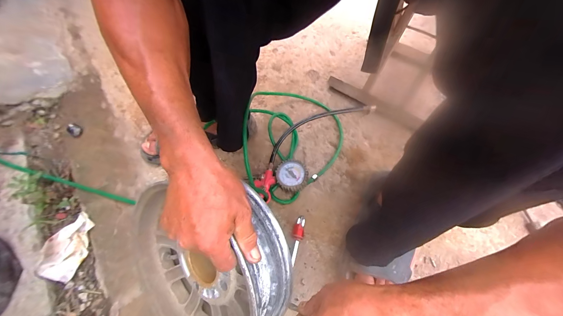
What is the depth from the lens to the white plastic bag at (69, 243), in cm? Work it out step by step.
Edge pixels: (86, 213), (42, 277)
Real size parallel to the image plane ≈ 17.0 cm
Size in pixels = √((86 - 42)² + (277 - 213)²) = 78 px
Focal length ≈ 240 px
Depth = focal length × real size / size in pixels = 240 × 17.0 / 78 = 52.3 cm
